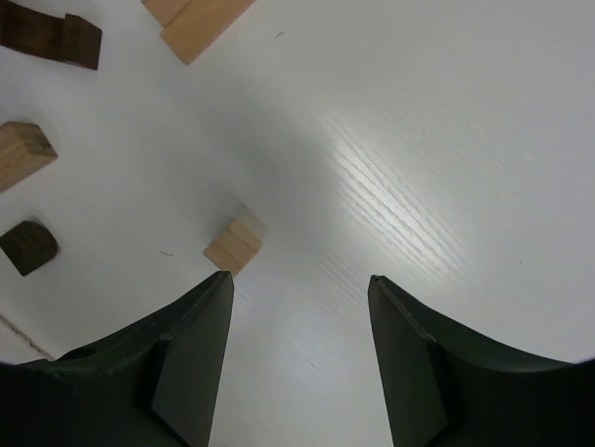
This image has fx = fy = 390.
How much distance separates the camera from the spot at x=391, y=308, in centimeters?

10.9cm from the camera.

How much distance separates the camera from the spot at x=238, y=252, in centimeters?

27.9cm from the camera.

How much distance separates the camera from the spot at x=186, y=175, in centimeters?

30.1cm from the camera.

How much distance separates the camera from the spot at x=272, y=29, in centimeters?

28.1cm from the camera.

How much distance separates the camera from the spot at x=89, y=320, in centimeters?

32.3cm from the camera.

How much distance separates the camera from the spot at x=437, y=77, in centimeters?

28.2cm from the camera.

